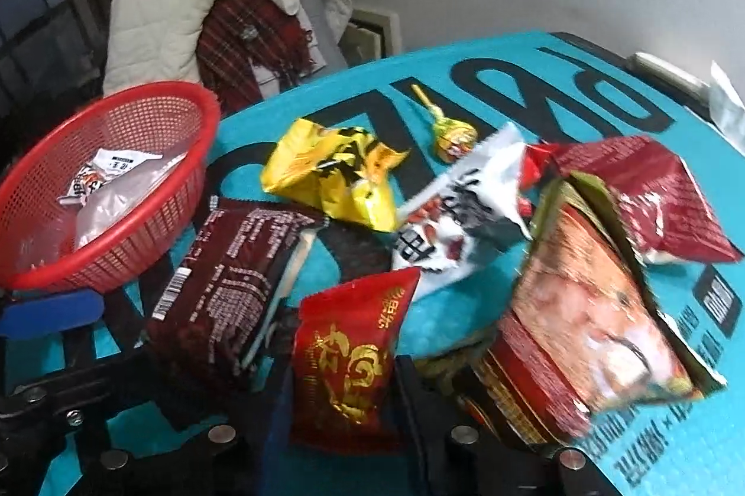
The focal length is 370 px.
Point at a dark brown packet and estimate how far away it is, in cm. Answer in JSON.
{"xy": [233, 291], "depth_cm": 14.2}
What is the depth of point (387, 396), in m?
0.105
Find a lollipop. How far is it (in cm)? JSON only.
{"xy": [449, 141], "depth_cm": 18.9}
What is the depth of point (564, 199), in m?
0.091
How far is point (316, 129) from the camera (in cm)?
19.4
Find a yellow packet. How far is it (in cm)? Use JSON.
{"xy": [340, 173], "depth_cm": 16.4}
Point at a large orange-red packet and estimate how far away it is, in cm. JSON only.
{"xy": [588, 315], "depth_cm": 7.7}
